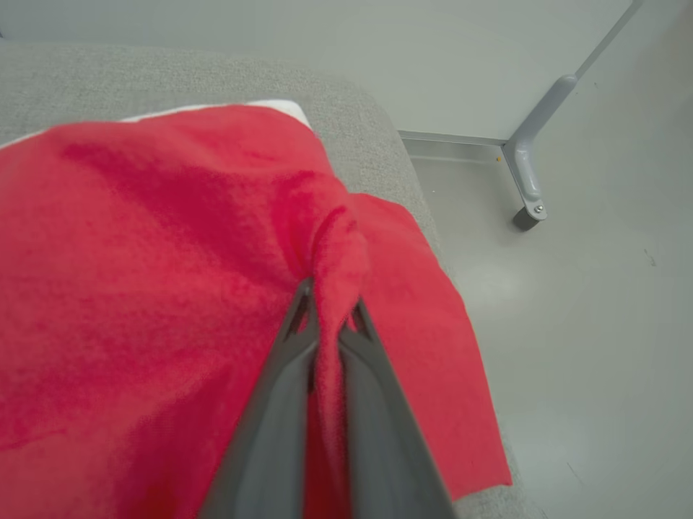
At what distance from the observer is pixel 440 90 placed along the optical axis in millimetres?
693

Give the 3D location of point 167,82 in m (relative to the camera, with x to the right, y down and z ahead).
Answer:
(-0.126, -0.126, 0.239)

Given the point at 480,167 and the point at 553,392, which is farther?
the point at 480,167

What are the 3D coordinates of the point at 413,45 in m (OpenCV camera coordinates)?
(0.113, -0.357, 0.602)

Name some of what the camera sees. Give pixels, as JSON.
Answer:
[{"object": "metal frame leg", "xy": [527, 173]}, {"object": "red garment", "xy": [104, 287]}]

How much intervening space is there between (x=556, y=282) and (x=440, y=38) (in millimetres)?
481

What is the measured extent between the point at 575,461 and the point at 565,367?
5.44 inches

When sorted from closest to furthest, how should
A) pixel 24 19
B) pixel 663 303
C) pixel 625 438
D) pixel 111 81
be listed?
pixel 111 81
pixel 24 19
pixel 625 438
pixel 663 303

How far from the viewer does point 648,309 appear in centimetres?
72.4

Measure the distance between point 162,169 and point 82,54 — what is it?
0.208 m

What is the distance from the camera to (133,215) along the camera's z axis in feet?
0.383

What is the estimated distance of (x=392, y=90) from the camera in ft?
2.209

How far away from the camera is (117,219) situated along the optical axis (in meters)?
0.114

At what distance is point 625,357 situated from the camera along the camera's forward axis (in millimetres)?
655

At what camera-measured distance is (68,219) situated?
109 mm

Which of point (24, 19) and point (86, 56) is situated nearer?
point (86, 56)

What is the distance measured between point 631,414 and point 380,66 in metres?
0.706

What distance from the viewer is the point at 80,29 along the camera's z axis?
46.3 cm
